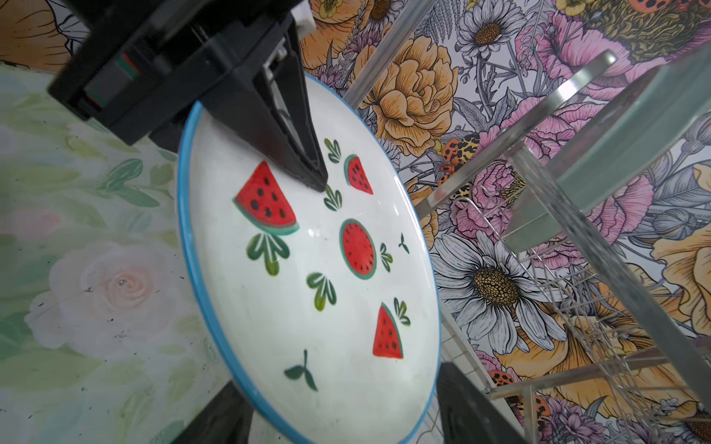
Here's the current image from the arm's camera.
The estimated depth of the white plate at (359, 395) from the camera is 4.7 in.
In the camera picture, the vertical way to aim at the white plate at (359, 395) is down.
